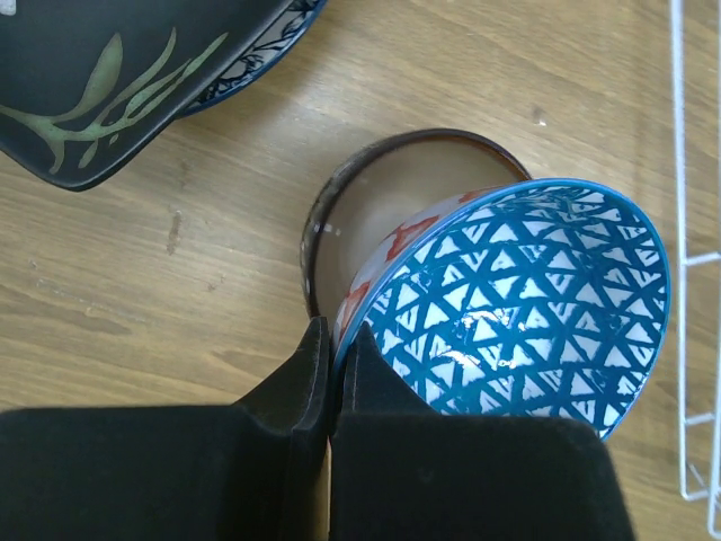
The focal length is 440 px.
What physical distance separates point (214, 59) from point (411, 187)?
0.087m

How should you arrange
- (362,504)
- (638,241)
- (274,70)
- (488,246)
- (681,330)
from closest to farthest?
(362,504), (638,241), (488,246), (274,70), (681,330)

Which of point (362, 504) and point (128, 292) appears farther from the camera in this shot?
point (128, 292)

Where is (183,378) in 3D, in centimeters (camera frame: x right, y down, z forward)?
(-11.0, 6.2, 26.8)

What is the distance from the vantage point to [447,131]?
0.167m

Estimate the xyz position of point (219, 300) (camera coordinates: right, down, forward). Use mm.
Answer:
(-84, 14, 257)

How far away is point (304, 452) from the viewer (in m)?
0.059

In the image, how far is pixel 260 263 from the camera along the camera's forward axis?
253mm

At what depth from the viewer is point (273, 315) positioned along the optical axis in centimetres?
26.2

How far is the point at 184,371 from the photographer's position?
267 millimetres

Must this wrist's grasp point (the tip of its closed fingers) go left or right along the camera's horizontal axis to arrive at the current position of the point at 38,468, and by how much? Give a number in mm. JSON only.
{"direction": "left", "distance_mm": 17}

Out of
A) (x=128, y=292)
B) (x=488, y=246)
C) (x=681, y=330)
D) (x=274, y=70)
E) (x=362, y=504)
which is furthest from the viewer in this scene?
(x=681, y=330)

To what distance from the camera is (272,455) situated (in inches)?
1.79

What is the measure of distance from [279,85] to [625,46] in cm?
18.8

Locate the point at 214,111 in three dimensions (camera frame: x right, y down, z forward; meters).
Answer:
(-0.078, -0.086, 0.229)

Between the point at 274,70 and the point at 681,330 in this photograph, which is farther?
the point at 681,330

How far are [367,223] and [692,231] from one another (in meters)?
0.228

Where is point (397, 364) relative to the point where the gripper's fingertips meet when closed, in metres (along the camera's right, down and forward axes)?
(0.019, 0.015, 0.021)

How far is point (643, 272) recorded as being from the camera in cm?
14.8

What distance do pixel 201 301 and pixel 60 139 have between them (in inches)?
4.69

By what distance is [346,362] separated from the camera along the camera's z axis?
10.7cm

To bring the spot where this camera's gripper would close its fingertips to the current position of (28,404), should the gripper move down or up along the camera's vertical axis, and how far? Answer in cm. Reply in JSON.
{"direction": "down", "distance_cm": 5.9}

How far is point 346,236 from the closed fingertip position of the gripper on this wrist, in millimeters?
36

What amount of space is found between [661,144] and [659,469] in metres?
0.230

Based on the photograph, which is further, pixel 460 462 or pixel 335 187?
pixel 335 187

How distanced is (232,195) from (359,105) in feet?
0.277

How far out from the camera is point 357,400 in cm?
8.2
